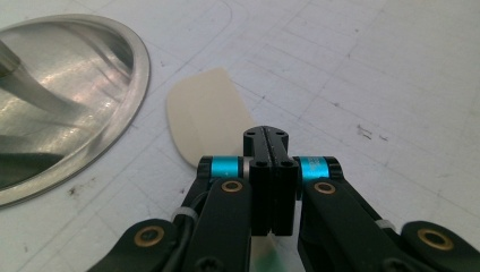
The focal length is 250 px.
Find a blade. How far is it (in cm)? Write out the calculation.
Position in the image: (206, 116)
Edges: (170, 130), (244, 106)
Span in the image = √((244 − 170)² + (130 − 106)²) = 78 px
Actual span ≈ 4.3 cm
Distance = focal length × actual span ÷ span in the image = 250 × 4.3 ÷ 78 = 13.8 cm
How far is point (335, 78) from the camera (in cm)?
14.7
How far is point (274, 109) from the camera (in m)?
0.14
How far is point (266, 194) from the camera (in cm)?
7.6
